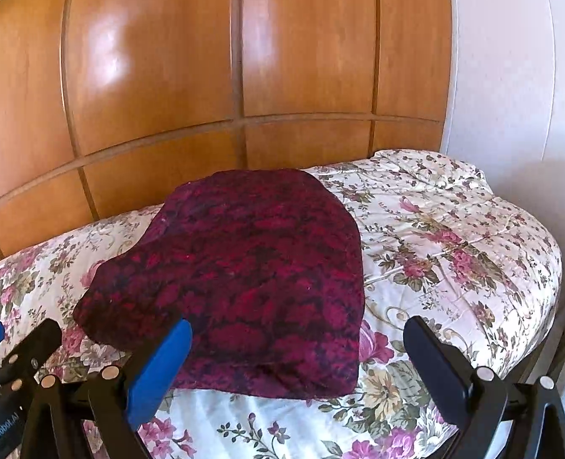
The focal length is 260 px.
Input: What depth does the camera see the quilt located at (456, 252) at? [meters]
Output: Maybe 0.341 m.
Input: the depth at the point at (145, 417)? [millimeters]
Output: 59 mm, roughly.
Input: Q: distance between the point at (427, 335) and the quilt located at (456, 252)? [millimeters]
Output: About 340 mm, straight-line.
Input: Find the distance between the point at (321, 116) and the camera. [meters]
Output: Its depth is about 0.609 m.
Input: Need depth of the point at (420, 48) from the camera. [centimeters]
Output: Looks like 57.2 cm.
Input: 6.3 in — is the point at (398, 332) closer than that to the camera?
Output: no
